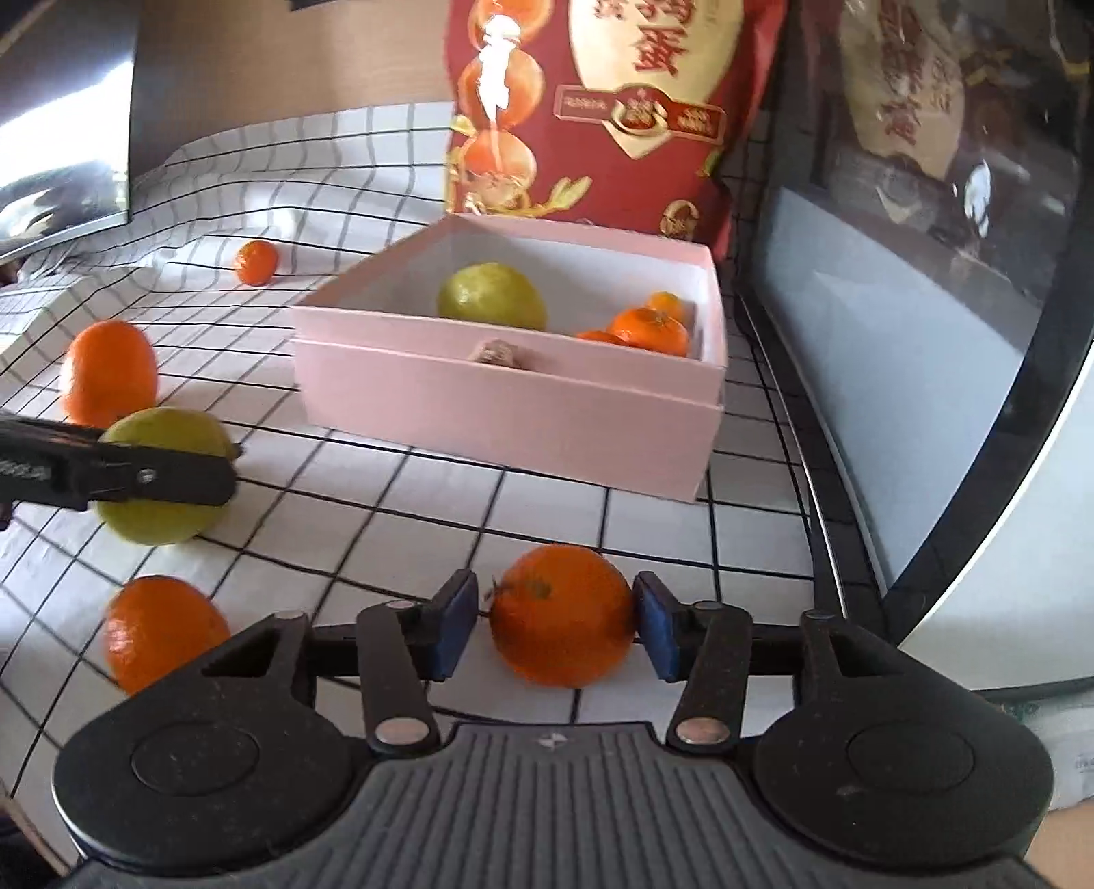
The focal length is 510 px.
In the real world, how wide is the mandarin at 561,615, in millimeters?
38
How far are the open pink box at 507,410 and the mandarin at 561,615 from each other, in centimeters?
11.3
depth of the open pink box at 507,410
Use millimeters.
212
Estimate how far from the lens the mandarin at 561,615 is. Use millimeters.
117
